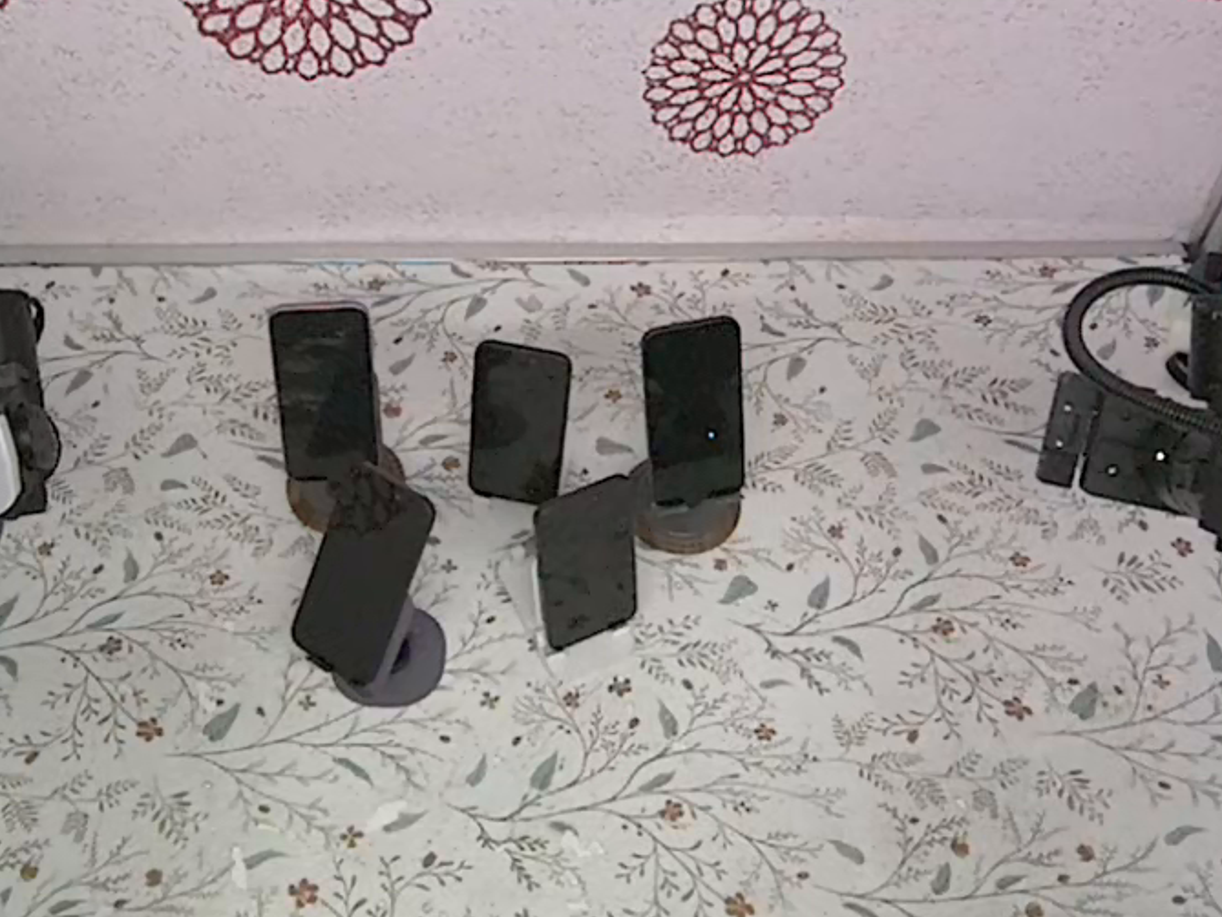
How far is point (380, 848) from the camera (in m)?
0.89
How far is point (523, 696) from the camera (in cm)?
96.6
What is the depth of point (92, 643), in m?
0.99
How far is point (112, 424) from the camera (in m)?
1.12
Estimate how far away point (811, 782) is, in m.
0.92
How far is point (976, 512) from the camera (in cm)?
106.6
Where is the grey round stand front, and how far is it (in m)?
(415, 656), 0.984 m
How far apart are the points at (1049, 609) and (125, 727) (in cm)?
67.5
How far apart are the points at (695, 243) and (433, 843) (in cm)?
61.9
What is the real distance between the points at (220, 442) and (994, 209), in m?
0.73
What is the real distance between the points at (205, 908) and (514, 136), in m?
0.67
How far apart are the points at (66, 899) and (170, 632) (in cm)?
19.5
